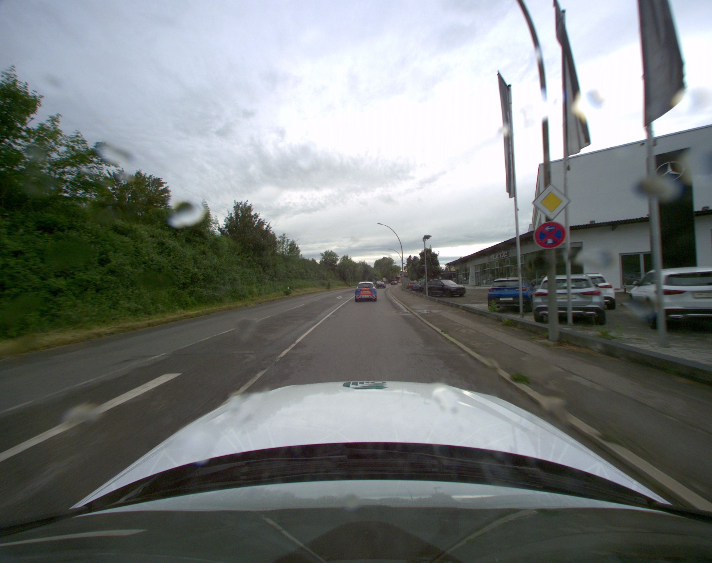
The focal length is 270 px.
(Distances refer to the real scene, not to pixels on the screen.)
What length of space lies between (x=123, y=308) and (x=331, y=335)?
33.6 ft

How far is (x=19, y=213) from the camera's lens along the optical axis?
11.6 meters

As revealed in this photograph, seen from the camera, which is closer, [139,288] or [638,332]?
[638,332]

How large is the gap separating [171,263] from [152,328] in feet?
22.4

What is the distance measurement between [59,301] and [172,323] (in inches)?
137

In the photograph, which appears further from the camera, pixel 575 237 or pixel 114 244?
pixel 575 237

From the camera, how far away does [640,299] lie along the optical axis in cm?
830

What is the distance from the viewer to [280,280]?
33232 millimetres

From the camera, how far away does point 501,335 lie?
6657 millimetres

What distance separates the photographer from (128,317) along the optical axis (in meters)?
11.4

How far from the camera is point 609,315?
951 centimetres

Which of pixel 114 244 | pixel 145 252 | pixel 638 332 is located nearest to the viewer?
pixel 638 332

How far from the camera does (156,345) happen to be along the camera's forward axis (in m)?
6.94

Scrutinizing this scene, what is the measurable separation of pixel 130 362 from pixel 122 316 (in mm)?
7866

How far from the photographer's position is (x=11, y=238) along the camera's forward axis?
9.51m

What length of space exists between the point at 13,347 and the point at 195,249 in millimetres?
13600

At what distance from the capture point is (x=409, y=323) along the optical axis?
365 inches

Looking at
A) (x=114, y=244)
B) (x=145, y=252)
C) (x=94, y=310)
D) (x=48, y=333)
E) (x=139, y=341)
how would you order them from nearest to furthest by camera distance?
1. (x=139, y=341)
2. (x=48, y=333)
3. (x=94, y=310)
4. (x=114, y=244)
5. (x=145, y=252)

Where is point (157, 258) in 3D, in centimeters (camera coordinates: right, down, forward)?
(-1153, -119, 1508)

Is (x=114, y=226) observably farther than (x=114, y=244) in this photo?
Yes

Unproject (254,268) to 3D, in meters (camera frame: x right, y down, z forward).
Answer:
(-10.93, -1.11, 27.35)

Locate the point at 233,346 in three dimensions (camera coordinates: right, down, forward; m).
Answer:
(-3.09, 1.59, 6.47)

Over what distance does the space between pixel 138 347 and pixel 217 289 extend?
13166 millimetres
